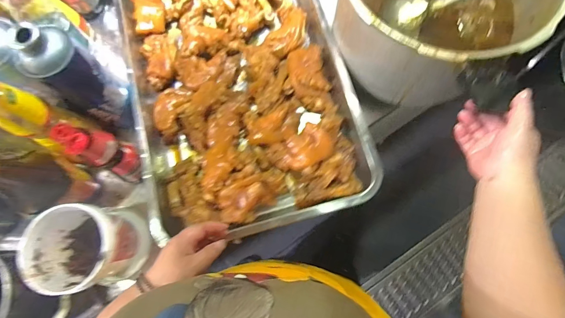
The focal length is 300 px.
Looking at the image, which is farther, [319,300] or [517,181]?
[517,181]

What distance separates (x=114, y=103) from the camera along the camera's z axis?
0.54 metres

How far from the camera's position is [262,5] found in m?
0.62

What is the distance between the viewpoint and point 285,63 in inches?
24.02

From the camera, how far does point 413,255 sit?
50.78 inches

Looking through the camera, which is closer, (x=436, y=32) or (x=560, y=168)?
(x=436, y=32)

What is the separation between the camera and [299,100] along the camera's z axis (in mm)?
597

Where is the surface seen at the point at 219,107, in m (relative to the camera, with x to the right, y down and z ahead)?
(-0.120, -0.098, 0.574)

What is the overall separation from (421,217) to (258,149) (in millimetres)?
1065

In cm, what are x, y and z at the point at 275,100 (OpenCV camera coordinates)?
(-1.3, -11.3, 58.6)

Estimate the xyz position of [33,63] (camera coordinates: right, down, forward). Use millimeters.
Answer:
(-328, -126, 398)

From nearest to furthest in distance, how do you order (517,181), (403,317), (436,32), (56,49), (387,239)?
1. (517,181)
2. (56,49)
3. (436,32)
4. (403,317)
5. (387,239)

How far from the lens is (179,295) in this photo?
294mm

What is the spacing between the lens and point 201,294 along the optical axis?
290mm

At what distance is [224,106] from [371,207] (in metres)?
1.06

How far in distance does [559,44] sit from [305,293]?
1.37 meters

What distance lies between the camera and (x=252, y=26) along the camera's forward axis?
61.4cm

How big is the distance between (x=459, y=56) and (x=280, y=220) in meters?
0.35

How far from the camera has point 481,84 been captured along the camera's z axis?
1.372 feet

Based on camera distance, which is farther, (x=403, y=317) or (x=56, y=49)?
(x=403, y=317)

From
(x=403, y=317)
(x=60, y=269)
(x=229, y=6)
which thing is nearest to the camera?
(x=60, y=269)

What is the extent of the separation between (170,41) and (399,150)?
3.584 ft

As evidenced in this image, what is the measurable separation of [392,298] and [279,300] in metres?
1.18
